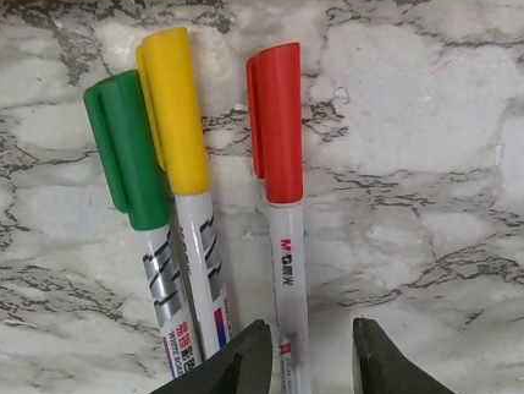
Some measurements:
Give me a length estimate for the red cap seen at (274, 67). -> 40 millimeters
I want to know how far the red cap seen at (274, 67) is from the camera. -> 122 millimeters
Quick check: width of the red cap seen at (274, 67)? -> 14 millimeters
